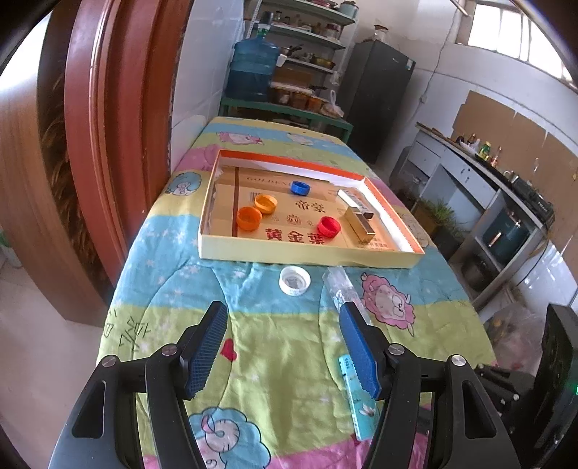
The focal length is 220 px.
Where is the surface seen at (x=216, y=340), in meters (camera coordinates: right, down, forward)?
(-0.033, 0.046, 0.099)

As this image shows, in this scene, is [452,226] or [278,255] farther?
[452,226]

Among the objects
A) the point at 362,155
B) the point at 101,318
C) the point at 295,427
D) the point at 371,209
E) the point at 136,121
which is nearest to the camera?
the point at 295,427

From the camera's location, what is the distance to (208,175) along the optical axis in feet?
1.113

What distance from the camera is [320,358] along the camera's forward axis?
175 millimetres

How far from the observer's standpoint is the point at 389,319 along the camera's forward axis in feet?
0.730

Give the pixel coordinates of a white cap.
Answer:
(294, 280)

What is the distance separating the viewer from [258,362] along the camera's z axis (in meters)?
0.159

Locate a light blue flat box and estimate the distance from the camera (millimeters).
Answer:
(356, 397), 144 millimeters

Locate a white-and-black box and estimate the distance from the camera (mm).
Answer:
[356, 200], 374 mm

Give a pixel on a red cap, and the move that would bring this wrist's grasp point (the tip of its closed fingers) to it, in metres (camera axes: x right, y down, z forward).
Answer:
(329, 226), offset (0.062, -0.063, 0.177)

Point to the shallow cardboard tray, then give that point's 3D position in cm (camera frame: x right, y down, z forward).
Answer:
(307, 254), at (2.4, 0.8, 23.6)

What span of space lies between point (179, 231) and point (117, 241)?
16.4cm

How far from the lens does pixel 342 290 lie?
21.4 cm

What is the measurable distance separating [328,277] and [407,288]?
126 mm

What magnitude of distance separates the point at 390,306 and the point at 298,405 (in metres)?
0.158

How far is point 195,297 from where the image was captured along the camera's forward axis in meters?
0.186

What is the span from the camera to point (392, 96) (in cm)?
178.5

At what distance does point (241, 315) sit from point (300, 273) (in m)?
0.076

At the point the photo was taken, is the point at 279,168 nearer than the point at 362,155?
Yes

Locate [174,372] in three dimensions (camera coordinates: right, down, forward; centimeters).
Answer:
(-3.9, 4.5, 6.3)

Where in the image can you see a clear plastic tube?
(338,285)

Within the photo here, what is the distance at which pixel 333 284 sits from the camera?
224 mm
